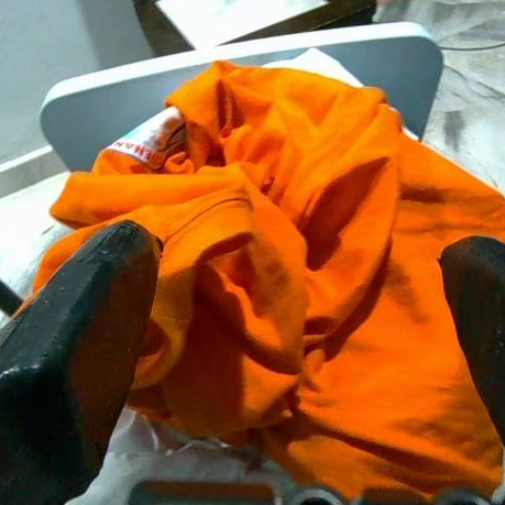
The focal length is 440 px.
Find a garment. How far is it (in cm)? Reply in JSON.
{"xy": [294, 251], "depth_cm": 21.4}
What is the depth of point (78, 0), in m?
1.017
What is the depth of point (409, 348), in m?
0.212
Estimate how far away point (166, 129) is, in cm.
27.7
